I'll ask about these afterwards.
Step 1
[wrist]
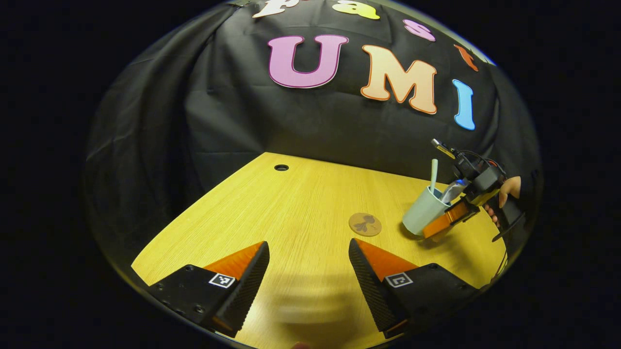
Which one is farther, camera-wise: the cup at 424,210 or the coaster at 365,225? The coaster.
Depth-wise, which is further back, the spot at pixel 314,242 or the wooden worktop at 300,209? The wooden worktop at 300,209.
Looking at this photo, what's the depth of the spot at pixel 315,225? 13.4 inches.
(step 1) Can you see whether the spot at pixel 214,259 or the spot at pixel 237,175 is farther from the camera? The spot at pixel 237,175.
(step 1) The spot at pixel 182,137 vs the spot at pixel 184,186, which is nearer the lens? The spot at pixel 182,137.
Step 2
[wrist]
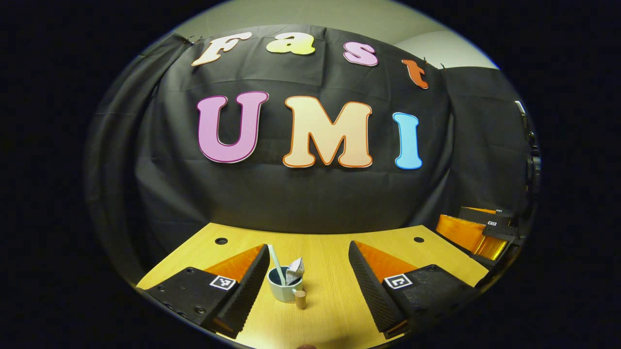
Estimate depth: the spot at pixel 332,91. 21.3 inches.
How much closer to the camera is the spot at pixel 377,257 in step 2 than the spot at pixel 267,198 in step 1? 12.0 inches.
